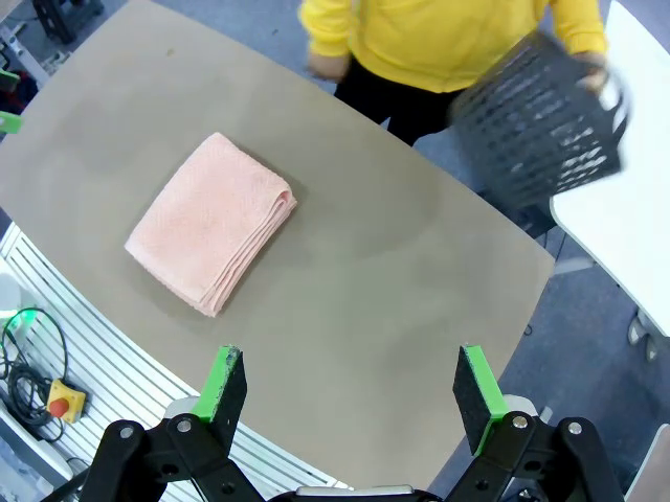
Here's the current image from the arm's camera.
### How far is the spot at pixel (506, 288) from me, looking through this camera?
Roughly 690 millimeters

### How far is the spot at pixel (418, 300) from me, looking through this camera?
Roughly 665 millimeters

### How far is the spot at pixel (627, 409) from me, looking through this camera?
Roughly 1598 millimeters

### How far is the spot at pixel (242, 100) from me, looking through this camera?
Roughly 686 millimeters

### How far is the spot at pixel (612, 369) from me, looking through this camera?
Roughly 1623 millimeters

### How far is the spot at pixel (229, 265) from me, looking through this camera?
Roughly 582 millimeters

